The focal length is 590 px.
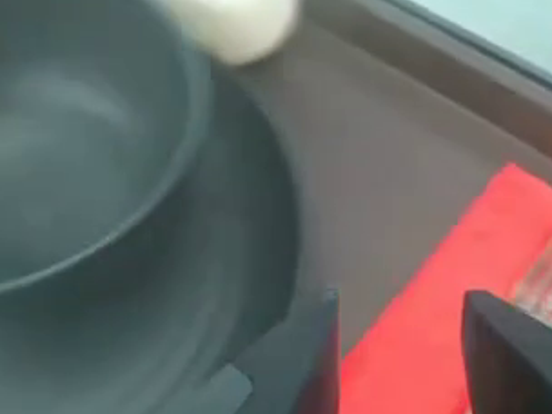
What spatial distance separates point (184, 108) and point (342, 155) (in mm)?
103

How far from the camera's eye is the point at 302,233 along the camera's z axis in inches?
9.45

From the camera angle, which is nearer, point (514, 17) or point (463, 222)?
point (463, 222)

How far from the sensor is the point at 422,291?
26.1 centimetres

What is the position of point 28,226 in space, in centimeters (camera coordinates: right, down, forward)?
(-10.8, 0.9, 27.1)

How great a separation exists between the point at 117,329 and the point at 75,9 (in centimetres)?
13.4

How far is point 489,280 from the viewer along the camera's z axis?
0.856 ft

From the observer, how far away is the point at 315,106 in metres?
0.318

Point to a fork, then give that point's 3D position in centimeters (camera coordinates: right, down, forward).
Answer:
[543, 284], at (12.3, 3.5, 25.5)

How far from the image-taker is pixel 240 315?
25.3 cm

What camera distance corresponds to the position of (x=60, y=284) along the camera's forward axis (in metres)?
0.202

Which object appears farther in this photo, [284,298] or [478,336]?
[284,298]

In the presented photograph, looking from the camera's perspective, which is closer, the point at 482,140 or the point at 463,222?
the point at 463,222

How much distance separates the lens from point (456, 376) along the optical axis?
23.9 centimetres

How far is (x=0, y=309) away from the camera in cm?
20.1

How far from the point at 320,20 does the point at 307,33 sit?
0.033 ft

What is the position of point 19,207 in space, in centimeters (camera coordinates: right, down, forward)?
(-11.2, 0.1, 27.1)

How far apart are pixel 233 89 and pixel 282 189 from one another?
0.056 meters
